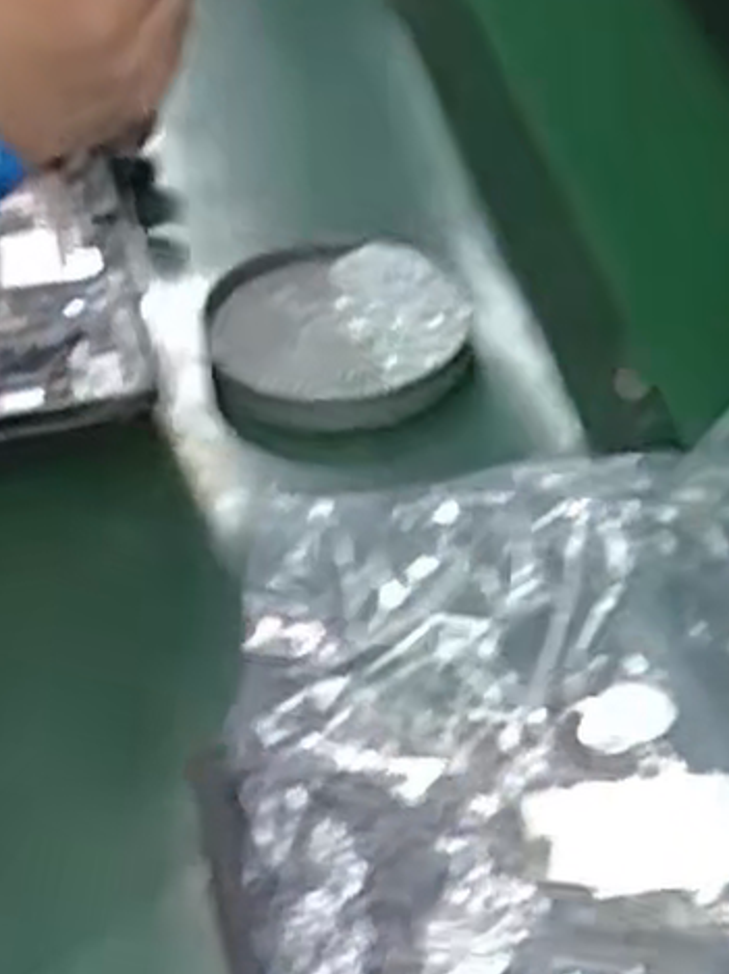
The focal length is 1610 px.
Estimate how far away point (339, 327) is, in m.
0.68
